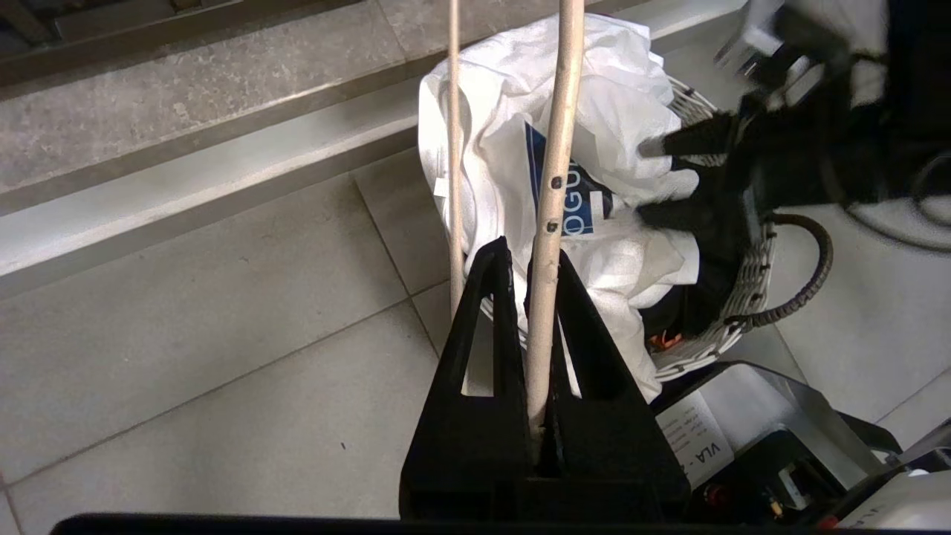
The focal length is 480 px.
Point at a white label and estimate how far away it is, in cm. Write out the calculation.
Location: (695, 437)
Endpoints: (676, 403), (714, 472)
Span in pixels = √((714 − 676)² + (472 − 403)²) = 79 px
Actual span ≈ 9.8 cm
Depth = focal length × actual span ÷ span in pixels = 480 × 9.8 ÷ 79 = 59.5 cm
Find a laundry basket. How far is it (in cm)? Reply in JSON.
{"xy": [695, 354], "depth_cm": 52.3}
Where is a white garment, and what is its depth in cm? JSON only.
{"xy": [632, 258], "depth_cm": 38.2}
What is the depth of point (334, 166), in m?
0.80
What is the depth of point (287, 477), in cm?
74.2
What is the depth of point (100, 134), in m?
0.51
